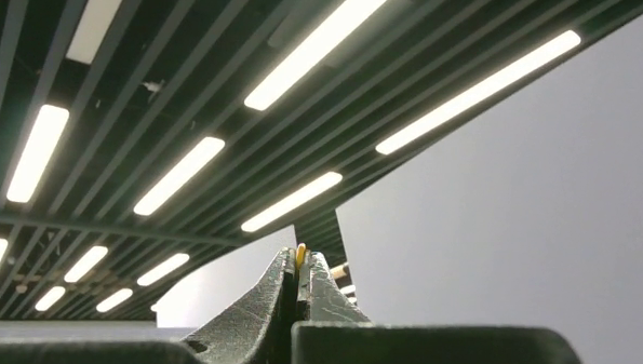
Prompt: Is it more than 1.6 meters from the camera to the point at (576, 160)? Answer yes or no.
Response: No.

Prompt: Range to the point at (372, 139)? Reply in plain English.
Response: It's about 2.94 meters away.

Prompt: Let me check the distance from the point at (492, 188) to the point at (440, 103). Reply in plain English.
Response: Estimated: 1.89 meters.

